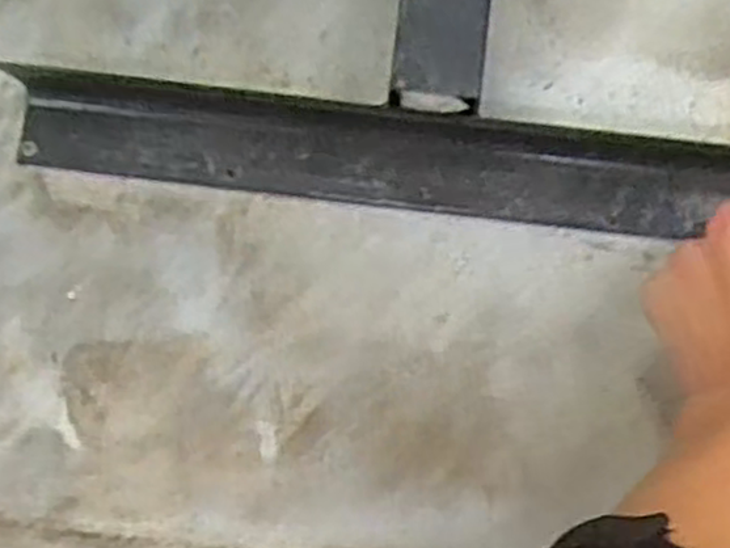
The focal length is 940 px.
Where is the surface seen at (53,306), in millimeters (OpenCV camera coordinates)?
(-150, 16, 466)

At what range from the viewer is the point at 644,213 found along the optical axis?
451 millimetres

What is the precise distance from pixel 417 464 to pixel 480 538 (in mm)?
44

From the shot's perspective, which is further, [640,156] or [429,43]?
[640,156]

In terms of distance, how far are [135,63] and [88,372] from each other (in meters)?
0.156

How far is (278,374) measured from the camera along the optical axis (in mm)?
453

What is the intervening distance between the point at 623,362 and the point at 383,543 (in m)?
0.141

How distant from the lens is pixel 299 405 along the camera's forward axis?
1.477 feet

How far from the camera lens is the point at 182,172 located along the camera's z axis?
47.0cm

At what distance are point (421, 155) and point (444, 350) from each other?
9.6 centimetres

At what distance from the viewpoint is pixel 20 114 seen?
1.582 feet

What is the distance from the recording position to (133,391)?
455 mm

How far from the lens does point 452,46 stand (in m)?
0.408

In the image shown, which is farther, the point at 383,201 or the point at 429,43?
the point at 383,201

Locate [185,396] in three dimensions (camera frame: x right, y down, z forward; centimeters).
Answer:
(-8.5, 5.8, 45.4)

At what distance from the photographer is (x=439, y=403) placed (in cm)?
44.5

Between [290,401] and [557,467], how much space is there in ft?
0.426

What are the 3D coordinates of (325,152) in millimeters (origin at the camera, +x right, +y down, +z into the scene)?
(-19, -59, 464)

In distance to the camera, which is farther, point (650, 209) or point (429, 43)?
point (650, 209)

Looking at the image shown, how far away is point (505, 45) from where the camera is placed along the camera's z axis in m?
0.466
